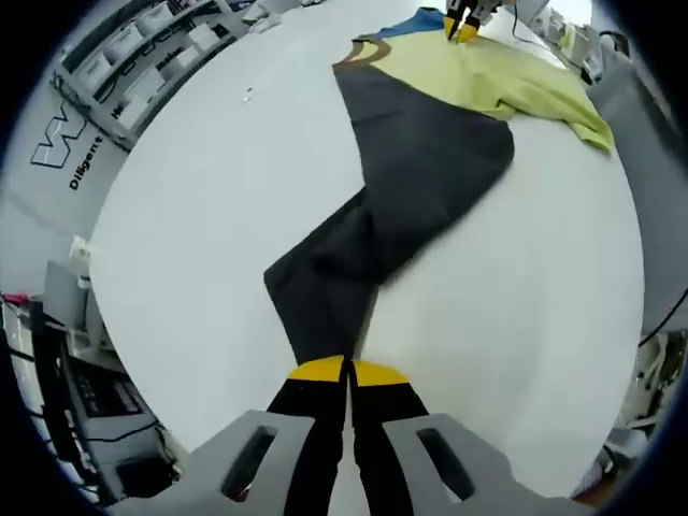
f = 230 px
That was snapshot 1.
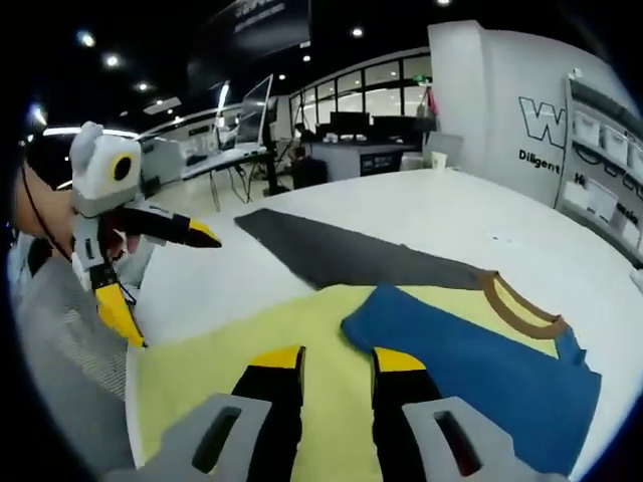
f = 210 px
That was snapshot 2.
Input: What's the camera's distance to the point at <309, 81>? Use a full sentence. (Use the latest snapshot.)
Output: The range from the camera to the point at <309, 81> is 452.9 centimeters.
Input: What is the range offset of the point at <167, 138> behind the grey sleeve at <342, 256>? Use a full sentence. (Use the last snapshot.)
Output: The point at <167, 138> is farther from the camera than the grey sleeve at <342, 256> by 405.6 centimeters.
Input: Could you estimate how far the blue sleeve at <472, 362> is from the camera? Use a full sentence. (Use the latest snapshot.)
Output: The blue sleeve at <472, 362> lies at roughly 13.6 centimeters from the camera.
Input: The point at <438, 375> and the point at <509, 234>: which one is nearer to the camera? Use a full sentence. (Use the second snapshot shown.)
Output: In the comparison between the point at <438, 375> and the point at <509, 234>, the closer to the camera is the point at <438, 375>.
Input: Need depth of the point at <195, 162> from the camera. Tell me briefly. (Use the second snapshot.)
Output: The depth of the point at <195, 162> is 65.0 centimeters.
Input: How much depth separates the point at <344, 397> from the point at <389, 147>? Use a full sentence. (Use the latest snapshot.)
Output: From the viewpoint, the point at <389, 147> is farther than the point at <344, 397> by approximately 193.3 centimeters.
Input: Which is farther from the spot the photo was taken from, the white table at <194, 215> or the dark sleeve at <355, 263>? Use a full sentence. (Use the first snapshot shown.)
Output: In terms of distance to the camera, between the white table at <194, 215> and the dark sleeve at <355, 263> the larger belongs to the white table.
